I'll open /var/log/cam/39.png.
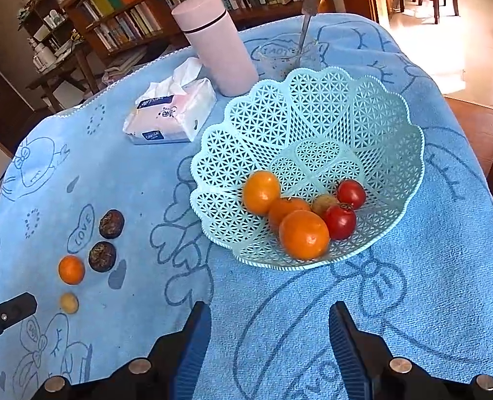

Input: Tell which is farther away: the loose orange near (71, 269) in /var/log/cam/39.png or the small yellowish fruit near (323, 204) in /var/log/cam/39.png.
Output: The loose orange.
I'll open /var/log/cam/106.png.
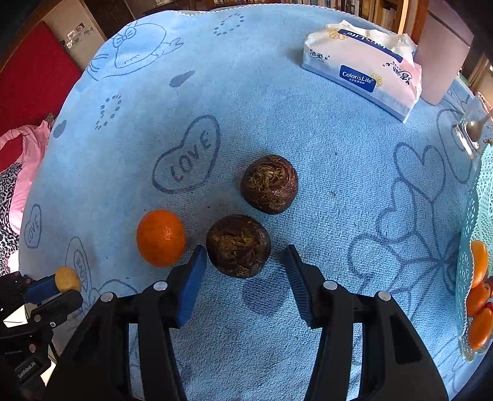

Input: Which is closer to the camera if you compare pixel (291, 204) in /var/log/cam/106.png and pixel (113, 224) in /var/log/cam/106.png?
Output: Pixel (291, 204) in /var/log/cam/106.png.
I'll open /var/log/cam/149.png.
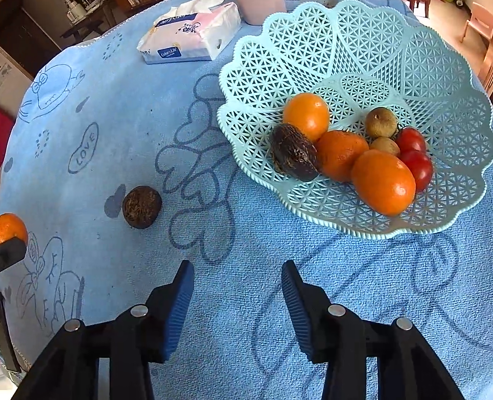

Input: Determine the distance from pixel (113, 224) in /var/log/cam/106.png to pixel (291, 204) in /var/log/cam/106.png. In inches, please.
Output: 6.5 in.
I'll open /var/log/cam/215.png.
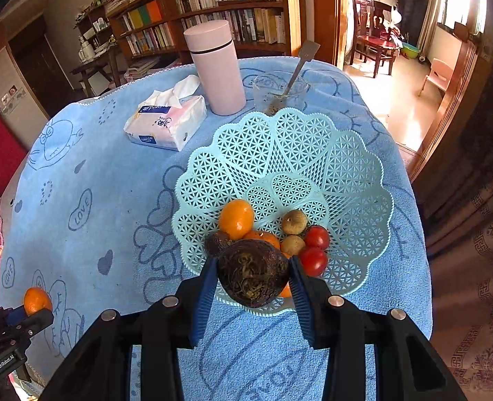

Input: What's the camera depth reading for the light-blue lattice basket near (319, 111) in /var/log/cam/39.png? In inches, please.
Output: 12.3 in.
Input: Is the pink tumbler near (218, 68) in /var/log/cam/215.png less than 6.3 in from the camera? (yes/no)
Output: No.
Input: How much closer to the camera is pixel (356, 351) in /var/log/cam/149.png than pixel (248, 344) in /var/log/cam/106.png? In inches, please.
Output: 2.1 in.
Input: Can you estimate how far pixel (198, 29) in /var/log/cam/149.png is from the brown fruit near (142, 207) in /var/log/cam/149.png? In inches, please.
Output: 8.2 in.
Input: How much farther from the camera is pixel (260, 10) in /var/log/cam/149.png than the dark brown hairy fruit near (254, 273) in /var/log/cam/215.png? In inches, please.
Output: 5.2 in.
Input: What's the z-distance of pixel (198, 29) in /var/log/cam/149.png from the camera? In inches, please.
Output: 8.4 in.
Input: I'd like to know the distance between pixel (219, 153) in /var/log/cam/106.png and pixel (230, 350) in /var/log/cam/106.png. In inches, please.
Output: 6.2 in.
